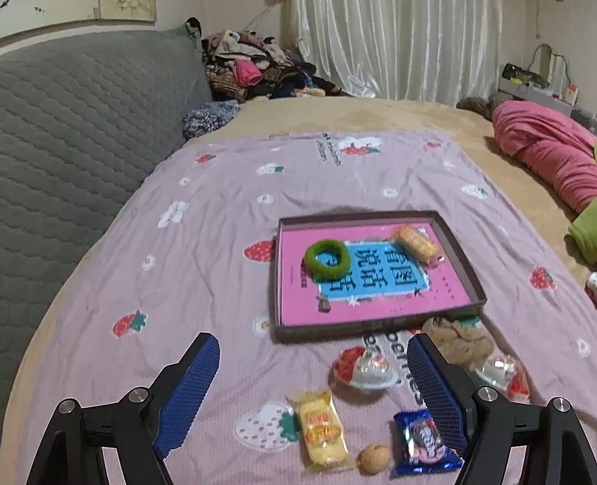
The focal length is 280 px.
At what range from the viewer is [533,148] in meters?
0.66

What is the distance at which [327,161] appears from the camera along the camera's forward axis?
73.3 centimetres

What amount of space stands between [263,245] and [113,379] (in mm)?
338

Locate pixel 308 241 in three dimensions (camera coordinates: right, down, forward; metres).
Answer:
(0.017, -0.001, 0.497)

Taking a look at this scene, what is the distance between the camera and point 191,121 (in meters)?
1.13

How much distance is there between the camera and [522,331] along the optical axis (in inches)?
11.81

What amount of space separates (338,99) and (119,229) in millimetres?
1313

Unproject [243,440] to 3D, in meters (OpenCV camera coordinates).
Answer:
(-0.063, 0.210, 0.243)

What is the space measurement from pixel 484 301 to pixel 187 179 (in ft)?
2.36

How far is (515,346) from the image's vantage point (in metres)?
0.28

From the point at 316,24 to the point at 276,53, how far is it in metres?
0.63

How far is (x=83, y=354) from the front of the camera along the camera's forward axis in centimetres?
31.2

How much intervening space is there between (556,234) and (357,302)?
560 mm

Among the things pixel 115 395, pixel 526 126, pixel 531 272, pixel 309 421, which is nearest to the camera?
pixel 309 421

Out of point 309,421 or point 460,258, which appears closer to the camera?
point 309,421

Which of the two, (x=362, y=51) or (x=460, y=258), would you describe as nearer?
(x=460, y=258)

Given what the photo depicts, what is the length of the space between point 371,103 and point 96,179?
131.8cm

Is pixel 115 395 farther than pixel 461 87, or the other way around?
pixel 461 87

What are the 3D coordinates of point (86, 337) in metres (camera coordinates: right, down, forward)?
(-0.343, 0.142, 0.335)

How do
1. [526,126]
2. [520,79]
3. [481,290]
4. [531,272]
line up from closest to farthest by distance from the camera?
[481,290] → [531,272] → [526,126] → [520,79]

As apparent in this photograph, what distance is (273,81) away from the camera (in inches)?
64.25

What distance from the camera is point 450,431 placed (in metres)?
0.06

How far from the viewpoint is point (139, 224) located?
0.57 m
